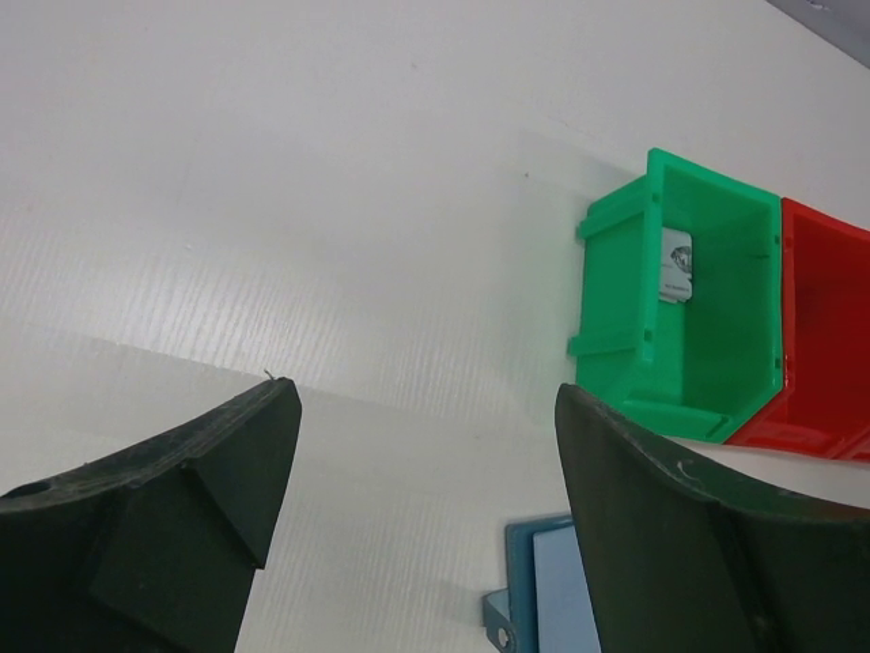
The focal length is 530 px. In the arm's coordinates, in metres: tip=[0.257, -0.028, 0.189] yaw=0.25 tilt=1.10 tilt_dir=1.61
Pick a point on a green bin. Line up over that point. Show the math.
Green bin: pixel (689, 367)
Going straight down, the gripper lands at: (321, 404)
Error right in the image ≈ 0.282 m
Error up in the image ≈ 0.034 m
Image right, in the arm's axes = (cos(yaw), sin(yaw)) = (cos(0.25), sin(0.25)) = (0.969, 0.247)
Image up, in the arm's axes = (-sin(yaw), cos(yaw)) = (-0.247, 0.969)
Move = error right × image right + error up × image up = 0.282 × (0.969, 0.247) + 0.034 × (-0.247, 0.969) = (0.265, 0.103) m
New position = tip + move = (0.257, -0.028) + (0.265, 0.103) = (0.522, 0.075) m
Distance to move = √(0.265² + 0.103²) = 0.284 m
Lined up already (within 0.02 m)? 0.284 ≥ 0.02, so no
